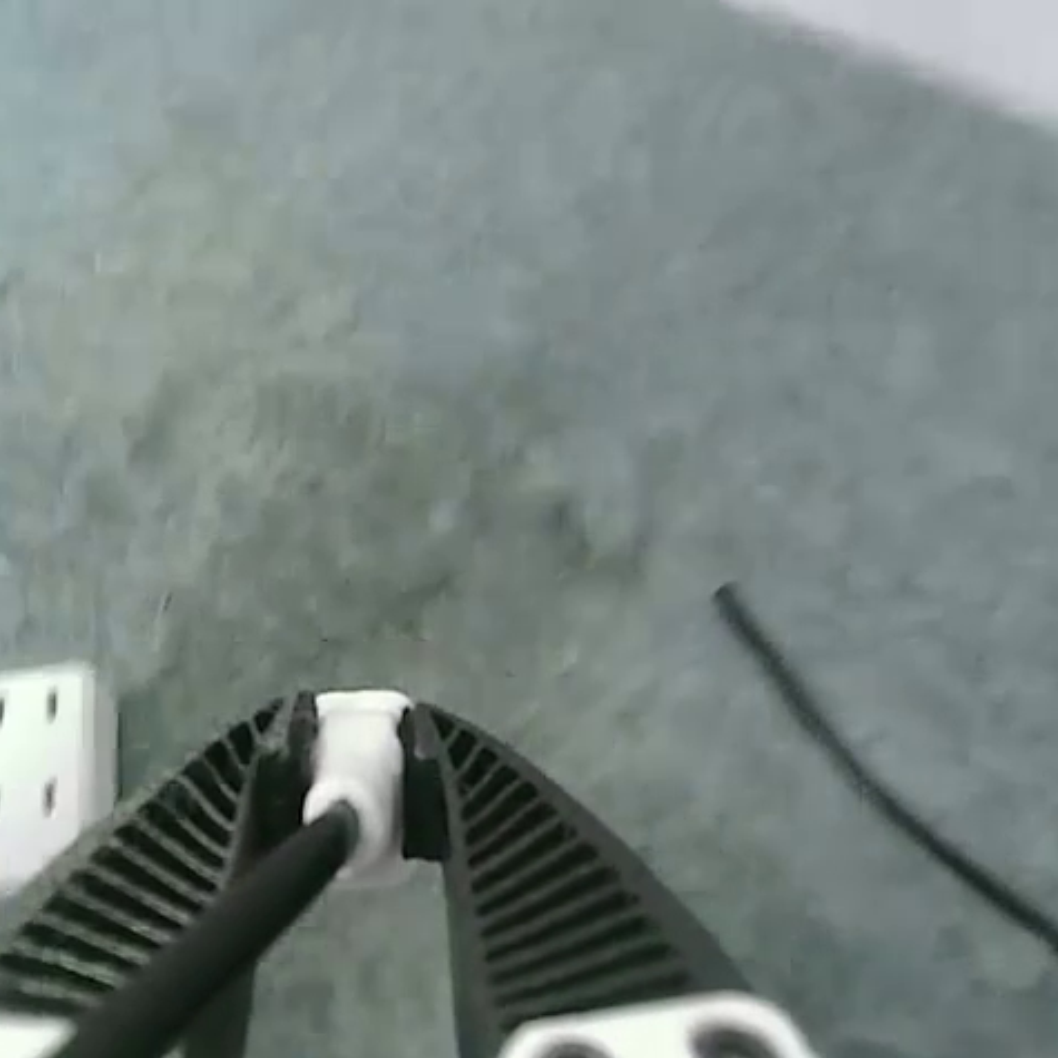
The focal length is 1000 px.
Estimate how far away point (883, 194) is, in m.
0.36
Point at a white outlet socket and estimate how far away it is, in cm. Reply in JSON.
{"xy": [34, 776], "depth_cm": 22.4}
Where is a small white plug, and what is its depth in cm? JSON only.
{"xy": [361, 780], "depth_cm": 11.7}
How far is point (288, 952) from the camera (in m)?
0.22
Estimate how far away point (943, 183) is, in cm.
35.9
